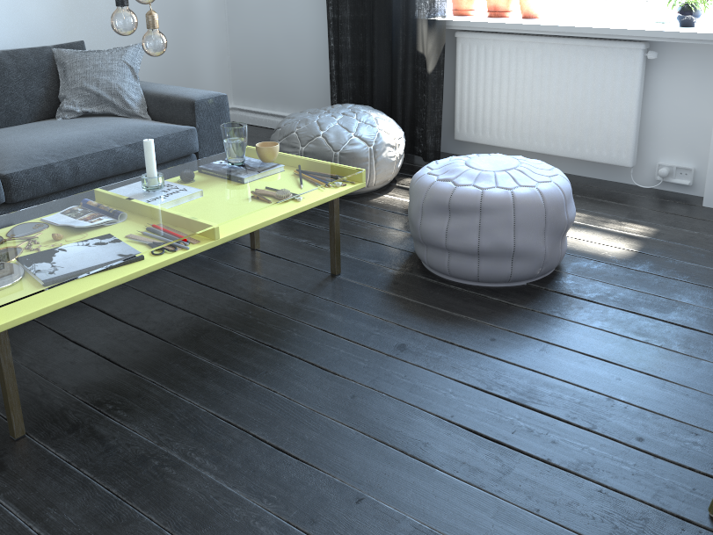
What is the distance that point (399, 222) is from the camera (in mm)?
3378

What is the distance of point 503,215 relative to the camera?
2620mm

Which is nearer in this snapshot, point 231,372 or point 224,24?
point 231,372

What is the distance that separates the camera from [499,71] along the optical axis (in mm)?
3956

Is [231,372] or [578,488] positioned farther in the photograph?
[231,372]

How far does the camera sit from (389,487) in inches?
70.8

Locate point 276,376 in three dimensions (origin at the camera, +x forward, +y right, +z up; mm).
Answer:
(2236, -228, -307)

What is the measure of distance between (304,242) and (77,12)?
84.5 inches

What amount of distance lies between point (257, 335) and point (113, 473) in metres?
0.72

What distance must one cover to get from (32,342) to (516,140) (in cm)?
260

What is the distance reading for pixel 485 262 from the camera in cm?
270

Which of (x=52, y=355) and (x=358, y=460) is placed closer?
(x=358, y=460)

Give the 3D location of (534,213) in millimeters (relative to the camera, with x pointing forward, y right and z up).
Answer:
(2630, 606, 183)

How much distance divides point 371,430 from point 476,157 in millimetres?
1279

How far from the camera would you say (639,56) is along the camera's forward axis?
349 cm

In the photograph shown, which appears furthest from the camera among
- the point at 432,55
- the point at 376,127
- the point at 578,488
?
the point at 432,55

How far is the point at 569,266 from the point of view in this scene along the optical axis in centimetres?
291

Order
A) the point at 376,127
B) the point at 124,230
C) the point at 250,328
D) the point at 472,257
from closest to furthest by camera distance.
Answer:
the point at 250,328
the point at 472,257
the point at 376,127
the point at 124,230

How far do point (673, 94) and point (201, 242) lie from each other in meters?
2.44

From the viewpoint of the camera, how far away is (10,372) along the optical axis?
6.27ft

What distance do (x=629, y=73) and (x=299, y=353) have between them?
2.20 meters

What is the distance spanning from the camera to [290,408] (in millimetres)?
2091

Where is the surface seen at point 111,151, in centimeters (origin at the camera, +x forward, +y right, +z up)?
(324, -104, 49)
